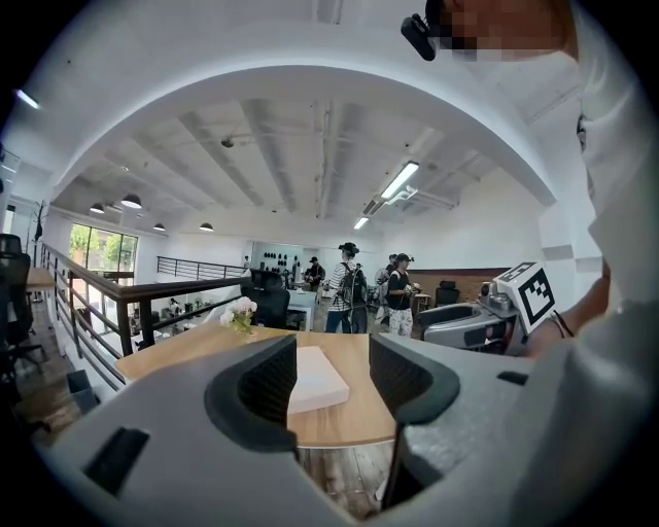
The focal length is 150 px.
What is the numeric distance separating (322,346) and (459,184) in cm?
371.8

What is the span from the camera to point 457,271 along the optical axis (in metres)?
2.666

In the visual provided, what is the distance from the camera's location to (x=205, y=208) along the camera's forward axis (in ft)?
17.675

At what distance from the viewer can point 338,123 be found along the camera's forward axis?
6.293ft

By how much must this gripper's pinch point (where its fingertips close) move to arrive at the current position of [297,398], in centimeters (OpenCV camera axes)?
(-10.5, 34.6, 24.1)

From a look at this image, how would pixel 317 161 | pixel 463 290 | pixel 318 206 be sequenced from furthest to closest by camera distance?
pixel 318 206 → pixel 317 161 → pixel 463 290

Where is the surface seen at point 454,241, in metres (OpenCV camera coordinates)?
(2.630, -0.390, 2.797)

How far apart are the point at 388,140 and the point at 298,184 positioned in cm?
285.7

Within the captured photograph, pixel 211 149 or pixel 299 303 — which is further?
pixel 211 149

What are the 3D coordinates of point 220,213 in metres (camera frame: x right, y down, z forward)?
(-4.507, -1.889, 5.448)

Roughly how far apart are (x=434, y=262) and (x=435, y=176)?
2.009 m

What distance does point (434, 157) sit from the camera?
2067mm

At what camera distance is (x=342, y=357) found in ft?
2.383

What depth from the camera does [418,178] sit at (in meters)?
2.723

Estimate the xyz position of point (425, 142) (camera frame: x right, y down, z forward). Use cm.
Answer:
(142.8, -177.4, 180.1)

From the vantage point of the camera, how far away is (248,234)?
5554 mm

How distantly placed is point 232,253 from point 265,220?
1.829 meters

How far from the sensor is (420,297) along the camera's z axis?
3.846 m

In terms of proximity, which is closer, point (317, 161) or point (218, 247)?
point (317, 161)

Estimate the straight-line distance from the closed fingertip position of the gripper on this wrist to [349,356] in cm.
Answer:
78.2

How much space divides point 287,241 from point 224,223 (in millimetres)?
2753

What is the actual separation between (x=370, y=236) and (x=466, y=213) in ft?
12.129

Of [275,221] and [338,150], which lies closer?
[338,150]

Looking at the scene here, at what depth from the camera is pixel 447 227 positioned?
9.834ft

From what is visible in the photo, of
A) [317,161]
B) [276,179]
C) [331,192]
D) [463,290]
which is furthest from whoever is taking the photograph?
[331,192]

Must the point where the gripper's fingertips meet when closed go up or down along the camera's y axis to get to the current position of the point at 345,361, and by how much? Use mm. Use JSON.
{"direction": "down", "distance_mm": 453}

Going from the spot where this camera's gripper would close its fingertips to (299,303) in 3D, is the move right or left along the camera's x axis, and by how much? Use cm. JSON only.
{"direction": "left", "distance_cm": 41.1}
